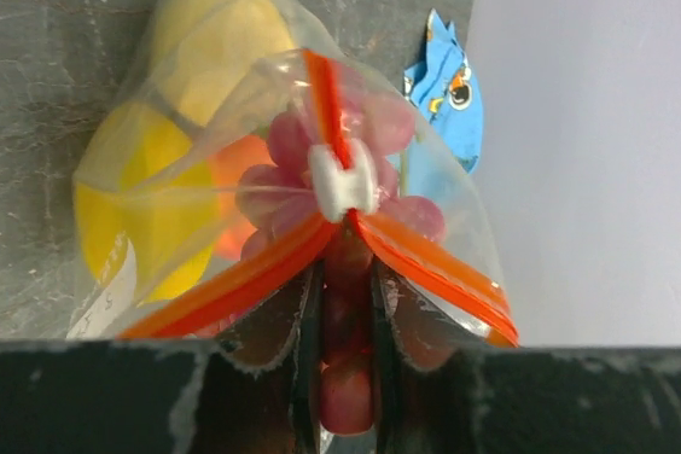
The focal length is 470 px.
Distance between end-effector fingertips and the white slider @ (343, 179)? 4.2 cm
